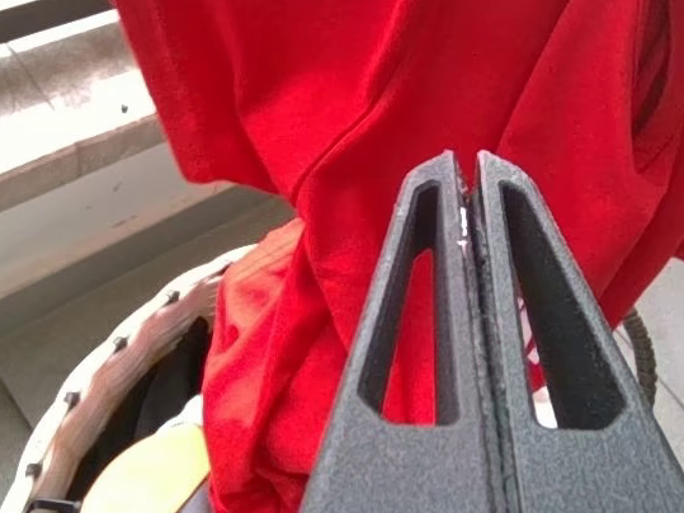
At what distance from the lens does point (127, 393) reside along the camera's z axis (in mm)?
635

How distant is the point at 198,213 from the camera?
3.116 feet

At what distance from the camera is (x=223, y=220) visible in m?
1.00

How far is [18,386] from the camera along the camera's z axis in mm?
880

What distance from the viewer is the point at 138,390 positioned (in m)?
0.65

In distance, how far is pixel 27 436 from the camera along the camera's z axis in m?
0.86
